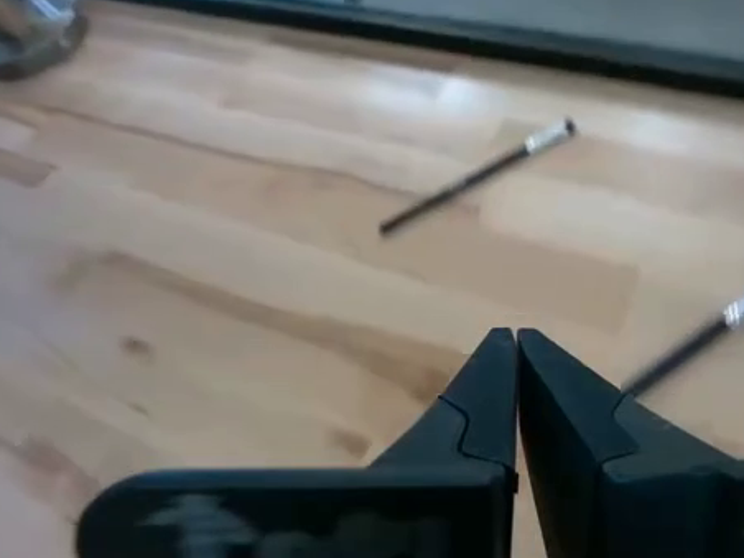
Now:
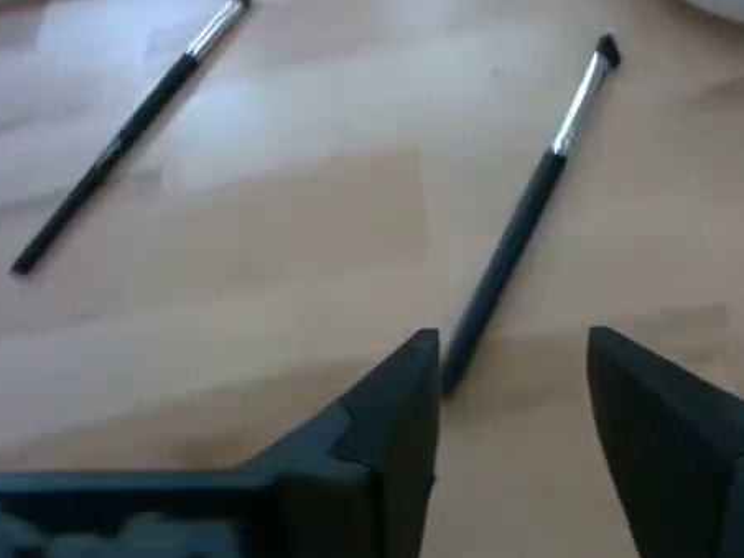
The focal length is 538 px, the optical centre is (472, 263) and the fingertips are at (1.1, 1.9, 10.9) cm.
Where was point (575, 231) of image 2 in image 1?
[713, 372]
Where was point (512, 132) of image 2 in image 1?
[699, 293]
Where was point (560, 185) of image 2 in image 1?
[716, 340]
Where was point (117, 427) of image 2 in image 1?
[402, 342]
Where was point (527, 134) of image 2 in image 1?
[707, 298]
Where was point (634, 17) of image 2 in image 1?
out of view
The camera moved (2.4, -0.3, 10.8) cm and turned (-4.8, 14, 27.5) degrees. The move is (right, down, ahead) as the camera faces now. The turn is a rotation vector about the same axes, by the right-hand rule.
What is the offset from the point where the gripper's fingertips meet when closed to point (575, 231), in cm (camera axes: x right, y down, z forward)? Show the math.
Same point in image 1: (713, 372)
Lens distortion: small
Corrected for the turn = (713, 372) rotated by (4.8, -14, -27.5) degrees = (582, 237)
Disparity in x = 582 − 575 = 7 px, too small to triangulate
Depth by eye ≈ 16.4 cm
Right of the camera = (x − centre x) × depth ÷ focal length = (575 − 472) × 16.4 ÷ 538 = 3.1 cm
Down from the camera = (y − centre y) × depth ÷ focal length = (231 − 263) × 16.4 ÷ 538 = -1.0 cm
Offset = (right, down, depth) − fingertips = (3.1, -1.0, 16.4) − (1.1, 1.9, 10.9) = (2.0, -2.9, 5.5) cm
Would closing now pinch that exact spot? no
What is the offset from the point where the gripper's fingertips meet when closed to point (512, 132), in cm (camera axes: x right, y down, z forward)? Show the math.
Same point in image 1: (699, 293)
Lens distortion: small
Corrected for the turn = (699, 293) rotated by (4.8, -14, -27.5) degrees = (540, 177)
Disparity in y = 177 − 132 = 45 px
Pixels from centre = 177 − 263 = -86 px
Depth = (focal length × move down − pixels from centre × move ahead) ÷ disparity = (538 × (-0.3) − (-86) × 10.8) ÷ 45 = (-161.4 − (-928.8)) ÷ 45 = 767.4 ÷ 45 = 17.1 cm
Right of the camera = (x − centre x) × depth ÷ focal length = (512 − 472) × 17.1 ÷ 538 = 1.3 cm
Down from the camera = (y − centre y) × depth ÷ focal length = (132 − 263) × 17.1 ÷ 538 = -4.2 cm
Offset = (right, down, depth) − fingertips = (1.3, -4.2, 17.1) − (1.1, 1.9, 10.9) = (0.2, -6.1, 6.2) cm
Would closing now pinch that exact spot? no
